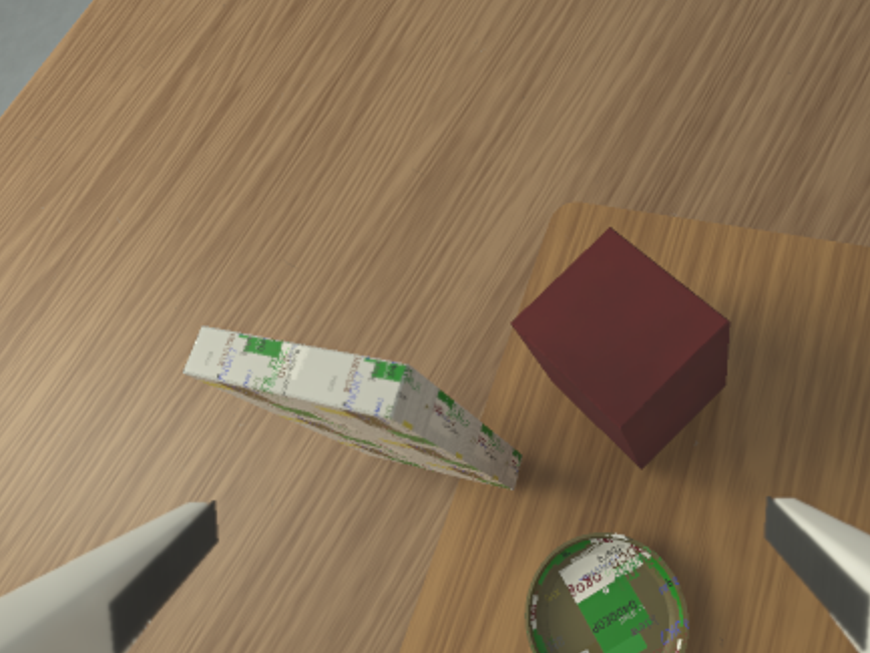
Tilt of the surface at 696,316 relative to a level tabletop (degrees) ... 0°
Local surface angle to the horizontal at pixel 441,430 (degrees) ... 90°
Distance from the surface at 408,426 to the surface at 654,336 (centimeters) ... 10.7 cm
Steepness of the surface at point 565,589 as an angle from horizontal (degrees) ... 1°
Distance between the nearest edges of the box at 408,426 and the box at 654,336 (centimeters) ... 3.9 cm
